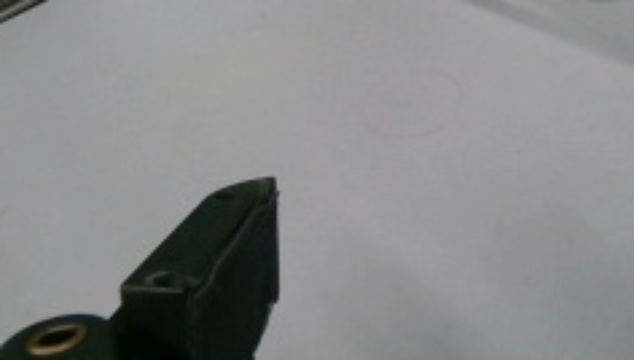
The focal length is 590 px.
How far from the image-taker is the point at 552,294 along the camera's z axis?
15.3cm

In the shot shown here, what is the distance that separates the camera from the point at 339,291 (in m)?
0.17

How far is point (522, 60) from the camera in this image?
219 millimetres

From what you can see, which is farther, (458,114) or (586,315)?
(458,114)

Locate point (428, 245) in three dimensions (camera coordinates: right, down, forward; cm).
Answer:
(3.4, 2.0, 17.6)

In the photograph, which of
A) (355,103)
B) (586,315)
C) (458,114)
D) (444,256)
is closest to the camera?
(586,315)

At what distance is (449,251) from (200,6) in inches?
8.30

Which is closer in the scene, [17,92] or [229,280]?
[229,280]

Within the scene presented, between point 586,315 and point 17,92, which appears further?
point 17,92

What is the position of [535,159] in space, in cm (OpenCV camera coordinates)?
(7.2, -0.7, 18.5)

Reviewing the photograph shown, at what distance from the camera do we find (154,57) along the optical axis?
296 mm

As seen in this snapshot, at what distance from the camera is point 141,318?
0.226 ft

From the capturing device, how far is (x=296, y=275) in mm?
184

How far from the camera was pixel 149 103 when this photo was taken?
0.890ft

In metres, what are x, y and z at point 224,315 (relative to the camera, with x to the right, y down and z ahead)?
(-0.011, 0.017, 0.076)

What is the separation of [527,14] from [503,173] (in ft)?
0.29

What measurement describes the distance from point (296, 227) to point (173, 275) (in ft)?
0.41

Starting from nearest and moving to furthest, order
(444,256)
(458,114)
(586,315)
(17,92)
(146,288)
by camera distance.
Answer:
(146,288) < (586,315) < (444,256) < (458,114) < (17,92)

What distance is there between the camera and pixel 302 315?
0.17m

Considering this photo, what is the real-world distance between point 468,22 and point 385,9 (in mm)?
43

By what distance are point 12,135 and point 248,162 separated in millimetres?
126

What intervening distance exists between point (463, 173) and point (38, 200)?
167mm

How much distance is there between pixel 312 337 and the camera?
168 mm
